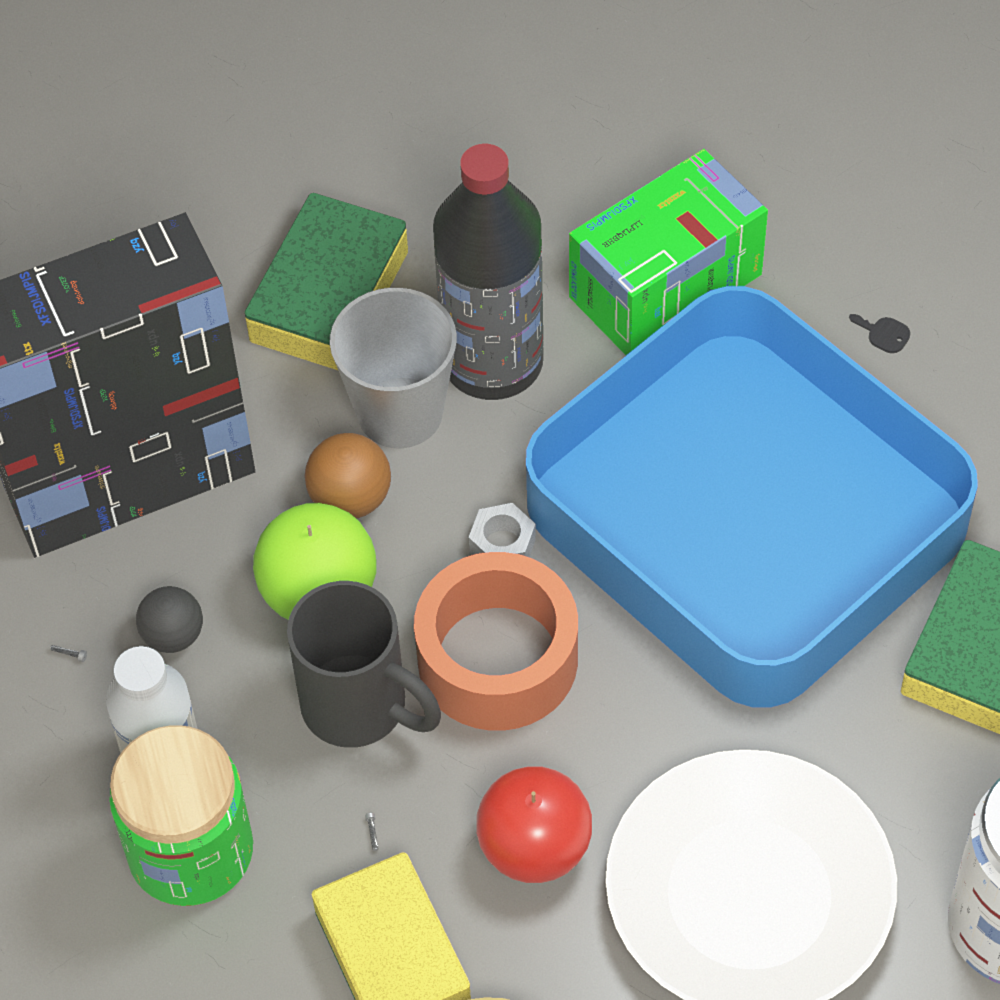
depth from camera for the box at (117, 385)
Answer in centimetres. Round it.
Close to 173 cm.
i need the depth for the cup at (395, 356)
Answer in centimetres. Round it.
Depth: 189 cm.
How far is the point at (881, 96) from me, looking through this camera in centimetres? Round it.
Approximately 203 cm.
